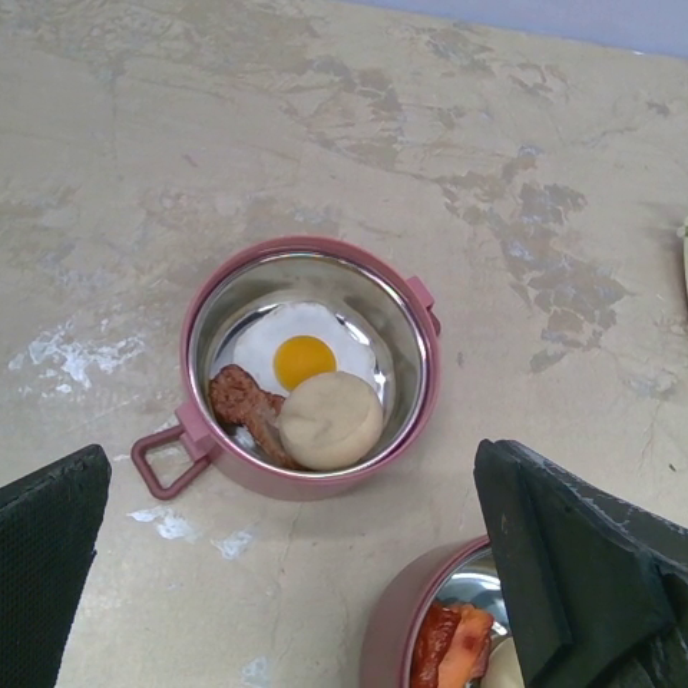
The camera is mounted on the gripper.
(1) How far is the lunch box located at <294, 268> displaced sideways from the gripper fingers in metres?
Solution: left: 0.017
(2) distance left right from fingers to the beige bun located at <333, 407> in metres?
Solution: right: 0.007
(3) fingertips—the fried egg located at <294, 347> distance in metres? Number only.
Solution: 0.246
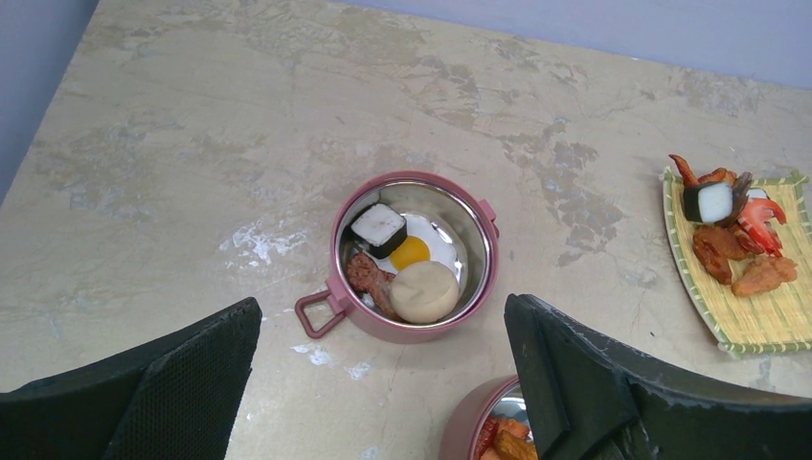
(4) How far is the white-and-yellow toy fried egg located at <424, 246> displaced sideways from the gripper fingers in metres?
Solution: right: 0.020
